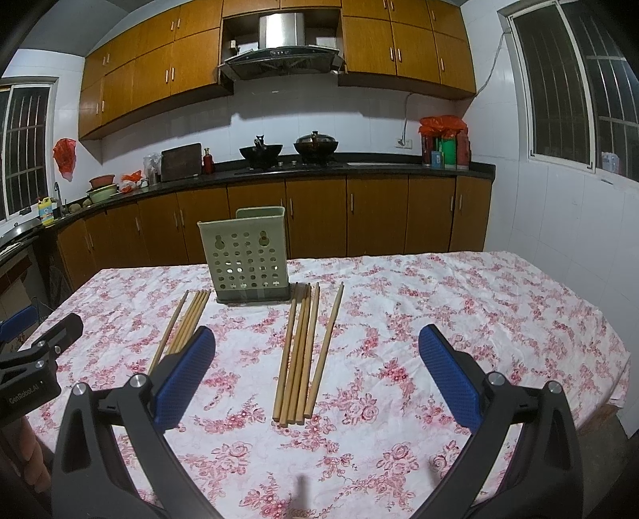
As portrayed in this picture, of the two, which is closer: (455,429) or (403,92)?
(455,429)

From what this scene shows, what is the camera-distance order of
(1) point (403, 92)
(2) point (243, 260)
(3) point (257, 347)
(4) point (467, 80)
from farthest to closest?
(1) point (403, 92) → (4) point (467, 80) → (2) point (243, 260) → (3) point (257, 347)

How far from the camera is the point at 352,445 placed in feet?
0.57

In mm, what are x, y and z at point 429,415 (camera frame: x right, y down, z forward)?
(112, 156, 193)

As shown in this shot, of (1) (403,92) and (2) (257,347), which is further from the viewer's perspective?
(1) (403,92)

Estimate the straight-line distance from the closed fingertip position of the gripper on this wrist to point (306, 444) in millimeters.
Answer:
140

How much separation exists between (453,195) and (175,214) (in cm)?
197.1

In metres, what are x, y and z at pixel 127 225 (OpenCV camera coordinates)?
(-1.483, -0.274, 1.482)

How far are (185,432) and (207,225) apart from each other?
27.9 cm

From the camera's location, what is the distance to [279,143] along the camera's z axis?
6.111ft

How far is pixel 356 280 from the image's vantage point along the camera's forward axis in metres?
0.46

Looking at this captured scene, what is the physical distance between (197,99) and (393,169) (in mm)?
1708

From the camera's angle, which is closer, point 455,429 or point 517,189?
point 455,429

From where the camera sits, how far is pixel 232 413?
20.6 cm

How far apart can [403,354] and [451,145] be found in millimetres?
2044

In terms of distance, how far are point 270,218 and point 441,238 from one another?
164.8 cm

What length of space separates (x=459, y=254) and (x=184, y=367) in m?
0.64

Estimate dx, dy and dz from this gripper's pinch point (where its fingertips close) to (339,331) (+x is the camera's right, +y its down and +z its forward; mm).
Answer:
(28, 61, 198)

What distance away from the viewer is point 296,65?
1433mm

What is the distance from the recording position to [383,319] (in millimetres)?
350

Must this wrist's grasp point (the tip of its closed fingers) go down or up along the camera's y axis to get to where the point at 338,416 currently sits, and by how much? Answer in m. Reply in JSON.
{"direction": "down", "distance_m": 0.117}

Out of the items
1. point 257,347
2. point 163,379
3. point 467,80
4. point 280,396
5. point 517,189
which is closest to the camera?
point 163,379

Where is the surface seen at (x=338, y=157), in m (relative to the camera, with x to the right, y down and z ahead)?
(0.177, -0.872, 1.940)

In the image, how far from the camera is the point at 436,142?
1.76m

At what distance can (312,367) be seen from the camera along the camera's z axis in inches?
10.62

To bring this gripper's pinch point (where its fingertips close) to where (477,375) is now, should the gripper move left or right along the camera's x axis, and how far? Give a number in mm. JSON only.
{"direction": "right", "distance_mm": 58}

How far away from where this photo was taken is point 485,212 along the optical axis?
1.58 m
